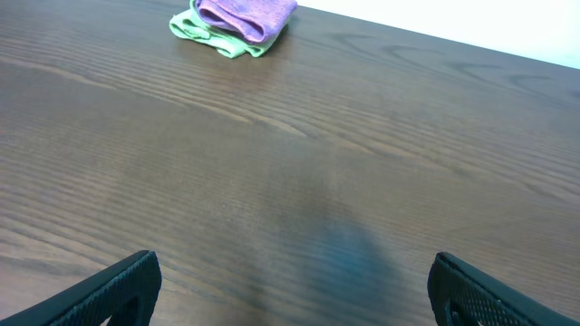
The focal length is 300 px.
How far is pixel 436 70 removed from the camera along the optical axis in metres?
0.454

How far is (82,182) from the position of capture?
0.799ft

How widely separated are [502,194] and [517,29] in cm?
39.6

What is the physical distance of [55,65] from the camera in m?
0.338

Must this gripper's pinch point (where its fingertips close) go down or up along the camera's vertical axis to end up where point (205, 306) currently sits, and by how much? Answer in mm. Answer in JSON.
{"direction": "down", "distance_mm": 62}

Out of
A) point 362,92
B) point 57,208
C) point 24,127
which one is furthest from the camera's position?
point 362,92

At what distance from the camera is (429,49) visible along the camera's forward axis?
1.639 ft

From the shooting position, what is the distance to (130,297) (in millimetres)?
80

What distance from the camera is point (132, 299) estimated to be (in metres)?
0.081

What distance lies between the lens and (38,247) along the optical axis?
205 millimetres

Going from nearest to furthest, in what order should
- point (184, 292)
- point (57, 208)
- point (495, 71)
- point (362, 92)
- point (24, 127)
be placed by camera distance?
point (184, 292) < point (57, 208) < point (24, 127) < point (362, 92) < point (495, 71)

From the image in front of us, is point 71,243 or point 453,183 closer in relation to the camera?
point 71,243

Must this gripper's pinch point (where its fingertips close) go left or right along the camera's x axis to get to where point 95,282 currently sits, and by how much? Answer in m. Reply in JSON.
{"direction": "left", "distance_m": 0.046}

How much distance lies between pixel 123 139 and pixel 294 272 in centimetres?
20.1

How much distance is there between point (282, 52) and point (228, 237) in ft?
0.964

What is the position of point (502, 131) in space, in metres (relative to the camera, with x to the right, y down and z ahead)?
(0.268, -0.041, 0.371)

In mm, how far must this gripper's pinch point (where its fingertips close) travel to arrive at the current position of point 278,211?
156

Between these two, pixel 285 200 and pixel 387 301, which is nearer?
pixel 387 301

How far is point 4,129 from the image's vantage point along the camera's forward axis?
0.268m

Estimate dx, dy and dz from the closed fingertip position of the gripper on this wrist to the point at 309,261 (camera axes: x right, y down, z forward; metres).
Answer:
(0.014, 0.041, 0.130)

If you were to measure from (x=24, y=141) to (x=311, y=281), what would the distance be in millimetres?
281

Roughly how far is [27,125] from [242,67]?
0.766 ft

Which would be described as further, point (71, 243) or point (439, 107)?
point (439, 107)

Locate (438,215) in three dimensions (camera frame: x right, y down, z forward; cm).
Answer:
(13.5, 4.8, 27.0)

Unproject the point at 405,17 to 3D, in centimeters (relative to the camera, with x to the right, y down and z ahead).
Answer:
(21.1, -27.1, 54.2)

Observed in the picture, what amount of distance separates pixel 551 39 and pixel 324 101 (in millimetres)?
475

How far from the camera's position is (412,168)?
0.305 m
